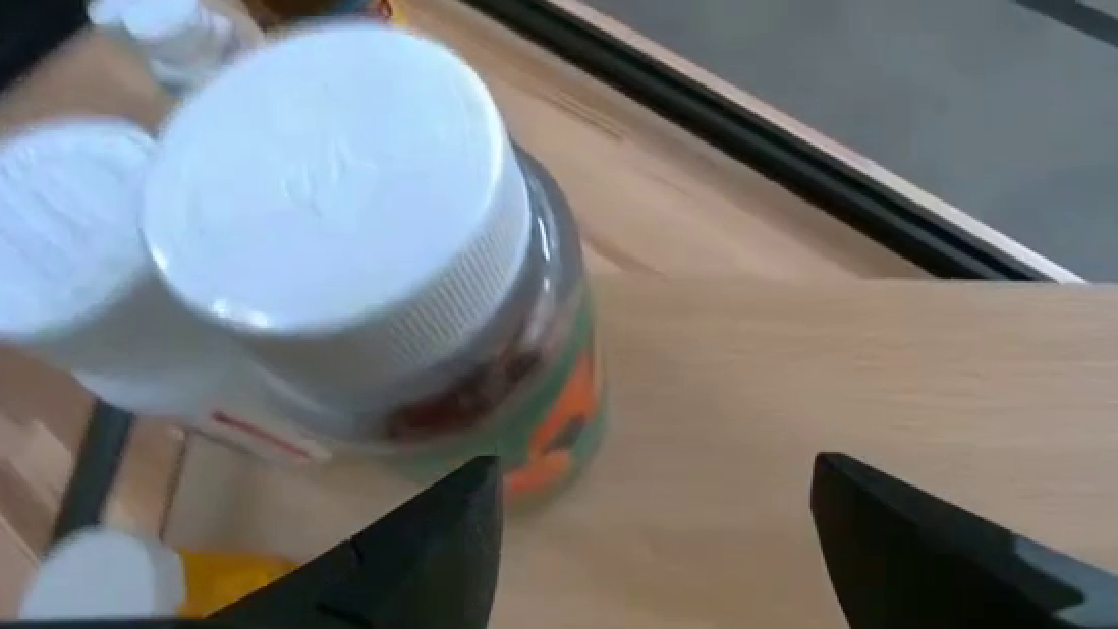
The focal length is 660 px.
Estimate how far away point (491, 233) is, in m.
0.085
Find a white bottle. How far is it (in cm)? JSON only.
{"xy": [51, 286], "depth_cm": 10.8}
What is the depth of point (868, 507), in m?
0.086
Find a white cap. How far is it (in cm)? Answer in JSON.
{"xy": [337, 196], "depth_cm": 8.3}
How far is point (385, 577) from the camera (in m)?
0.065
